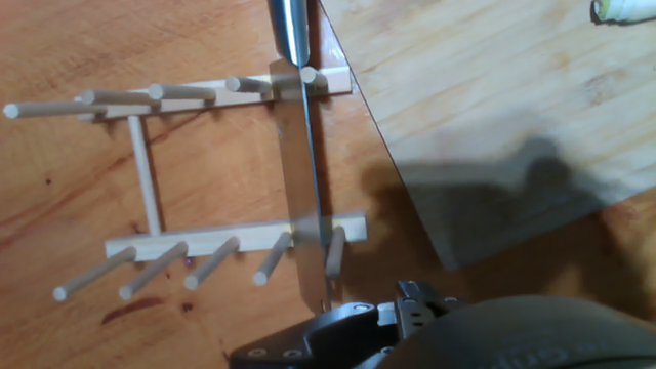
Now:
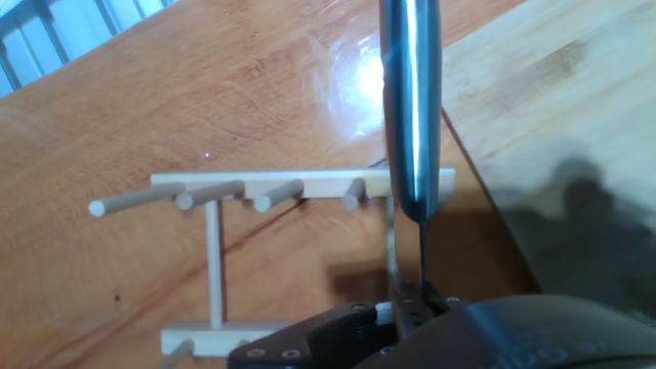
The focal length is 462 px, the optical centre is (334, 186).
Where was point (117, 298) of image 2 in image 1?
[48, 181]
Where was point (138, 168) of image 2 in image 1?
[70, 57]
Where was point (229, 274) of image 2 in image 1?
[153, 164]
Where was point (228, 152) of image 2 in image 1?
[154, 46]
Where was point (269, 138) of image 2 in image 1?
[194, 36]
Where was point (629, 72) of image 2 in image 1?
out of view
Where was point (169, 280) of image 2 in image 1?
[97, 166]
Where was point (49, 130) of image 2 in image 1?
out of view
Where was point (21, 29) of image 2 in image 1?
out of view
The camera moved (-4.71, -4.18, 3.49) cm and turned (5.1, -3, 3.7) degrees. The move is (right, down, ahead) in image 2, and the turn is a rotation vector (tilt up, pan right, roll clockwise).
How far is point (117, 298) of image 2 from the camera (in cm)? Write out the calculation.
Same point in image 1: (48, 181)
Lens distortion: small
Without the rotation = (48, 181) rotated by (-5.1, 3, -3.7) degrees = (81, 239)
Disparity in y = 239 - 298 = -59 px
Pixels from centre = 239 - 186 = 53 px
Depth = (focal length · move down - pixels from centre · move ahead) / disparity = (462 · (-4.18) - 53 · 3.49) / (-59) = (-1931.16 - 184.97) / (-59) = -2116.13 / (-59) = 35.9 cm
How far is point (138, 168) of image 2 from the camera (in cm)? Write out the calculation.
Same point in image 1: (70, 57)
Lens distortion: small
Without the rotation = (70, 57) rotated by (-5.1, 3, -3.7) degrees = (100, 119)
Disparity in y = 119 - 168 = -49 px
Pixels from centre = 119 - 186 = -67 px
Depth = (focal length · move down - pixels from centre · move ahead) / disparity = (462 · (-4.18) - (-67) · 3.49) / (-49) = (-1931.16 - (-233.83)) / (-49) = -1697.33 / (-49) = 34.6 cm
